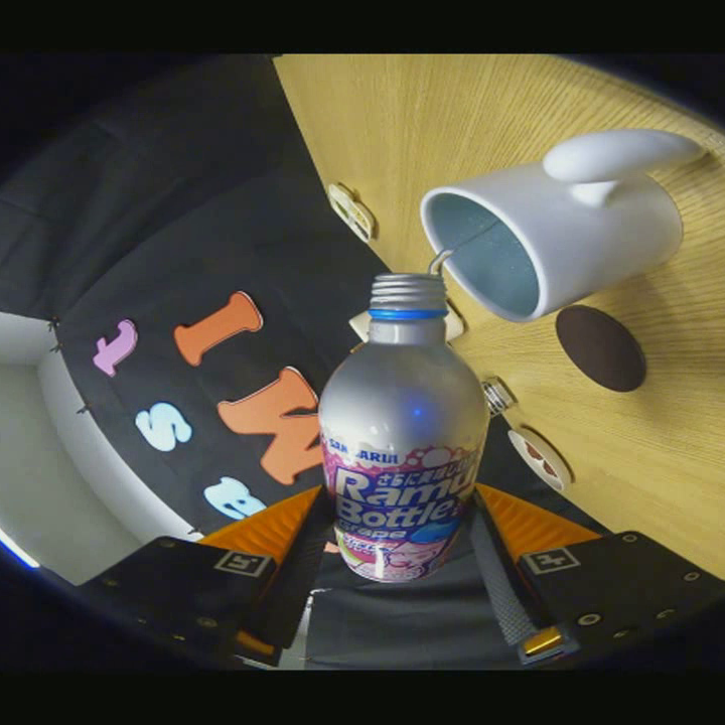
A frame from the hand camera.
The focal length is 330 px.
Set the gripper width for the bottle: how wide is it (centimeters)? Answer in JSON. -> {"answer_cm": 5.9}
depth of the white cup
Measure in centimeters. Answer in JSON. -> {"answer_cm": 8.3}
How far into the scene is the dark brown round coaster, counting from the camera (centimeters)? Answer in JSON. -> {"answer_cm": 23.4}
